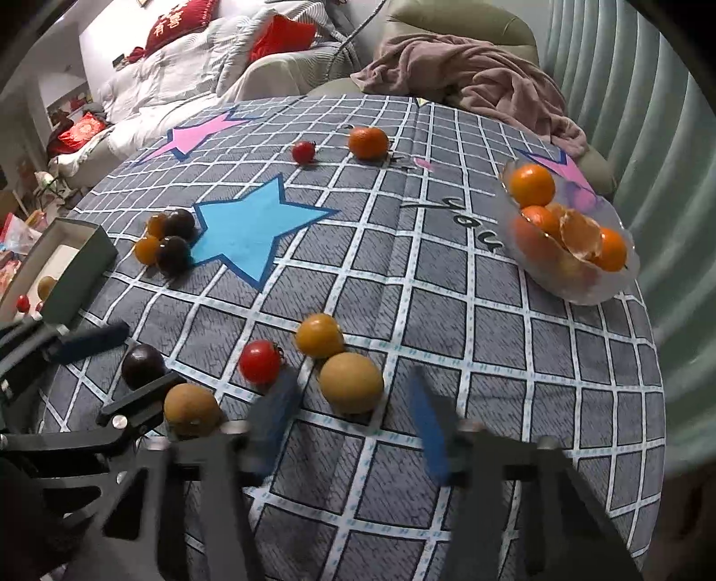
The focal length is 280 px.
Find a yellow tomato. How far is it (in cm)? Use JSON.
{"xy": [319, 335], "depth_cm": 12.1}
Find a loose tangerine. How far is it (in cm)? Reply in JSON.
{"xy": [368, 143], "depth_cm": 22.4}
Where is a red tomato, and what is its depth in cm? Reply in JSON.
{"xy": [303, 152], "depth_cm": 23.1}
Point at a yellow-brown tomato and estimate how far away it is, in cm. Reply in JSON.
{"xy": [351, 382], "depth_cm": 10.6}
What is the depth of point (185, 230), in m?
0.18
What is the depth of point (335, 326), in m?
0.12
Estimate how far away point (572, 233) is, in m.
0.13
